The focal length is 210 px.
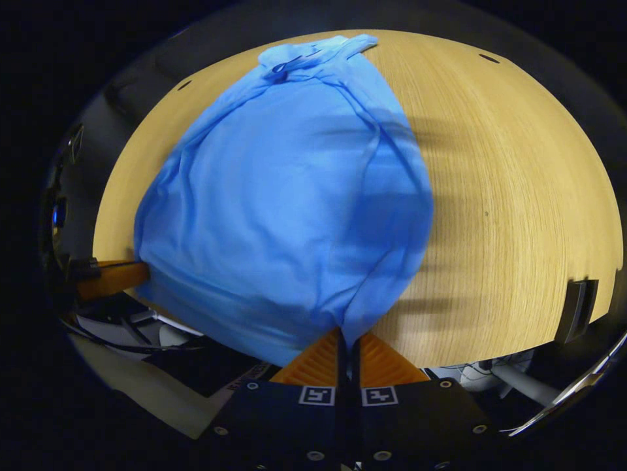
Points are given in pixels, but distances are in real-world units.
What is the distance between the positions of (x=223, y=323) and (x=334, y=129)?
0.689 feet

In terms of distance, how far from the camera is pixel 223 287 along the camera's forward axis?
15.9 cm

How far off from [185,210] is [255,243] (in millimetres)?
95

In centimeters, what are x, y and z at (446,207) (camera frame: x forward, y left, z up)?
(12.9, -9.5, 2.4)

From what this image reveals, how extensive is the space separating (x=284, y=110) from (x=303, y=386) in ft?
0.80

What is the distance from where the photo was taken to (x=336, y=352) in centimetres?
10.5

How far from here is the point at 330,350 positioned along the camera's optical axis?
109 mm

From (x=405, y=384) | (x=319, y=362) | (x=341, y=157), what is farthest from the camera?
(x=341, y=157)

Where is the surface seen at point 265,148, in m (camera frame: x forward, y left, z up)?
(0.171, 0.046, 0.088)

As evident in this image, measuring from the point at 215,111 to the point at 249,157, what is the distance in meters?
0.12

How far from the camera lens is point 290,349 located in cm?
13.9

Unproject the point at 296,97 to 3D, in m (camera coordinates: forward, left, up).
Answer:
(0.180, 0.025, 0.166)

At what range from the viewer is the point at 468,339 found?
105 millimetres

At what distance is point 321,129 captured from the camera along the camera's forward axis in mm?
161

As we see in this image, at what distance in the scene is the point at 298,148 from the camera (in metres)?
0.16

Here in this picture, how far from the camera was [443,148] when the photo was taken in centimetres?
13.8

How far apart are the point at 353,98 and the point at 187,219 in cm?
20.7

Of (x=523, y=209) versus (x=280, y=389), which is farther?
(x=523, y=209)

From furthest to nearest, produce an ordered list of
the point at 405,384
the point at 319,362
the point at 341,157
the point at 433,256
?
the point at 341,157, the point at 433,256, the point at 319,362, the point at 405,384

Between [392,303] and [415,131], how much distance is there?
0.16m

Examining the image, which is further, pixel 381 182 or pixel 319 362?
pixel 381 182

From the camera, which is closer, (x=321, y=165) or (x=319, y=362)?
(x=319, y=362)

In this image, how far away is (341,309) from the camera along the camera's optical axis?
131 mm
